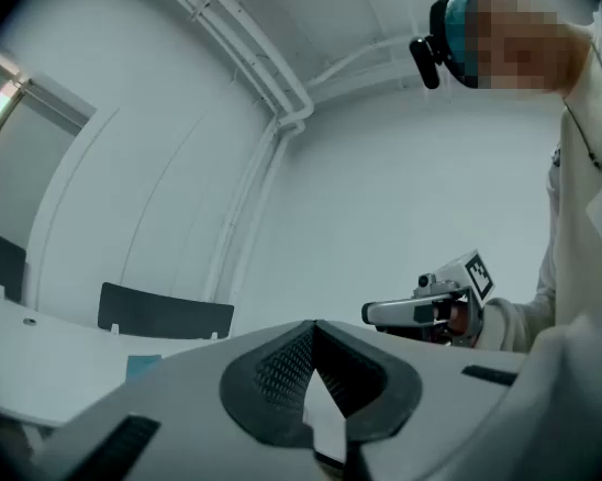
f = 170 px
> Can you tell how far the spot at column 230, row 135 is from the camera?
The camera is 119.6 cm from the spot at column 230, row 135.
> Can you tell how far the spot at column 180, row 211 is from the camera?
The camera is 94.4 cm from the spot at column 180, row 211.
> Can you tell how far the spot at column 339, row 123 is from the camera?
The camera is 176.3 cm from the spot at column 339, row 123.
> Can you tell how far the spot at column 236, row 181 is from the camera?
The camera is 129.1 cm from the spot at column 236, row 181.
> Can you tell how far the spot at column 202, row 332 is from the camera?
The camera is 90.3 cm from the spot at column 202, row 332.
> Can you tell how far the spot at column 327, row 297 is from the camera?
The camera is 105.8 cm from the spot at column 327, row 297.
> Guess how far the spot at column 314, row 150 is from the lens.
Estimated at 176.0 cm.
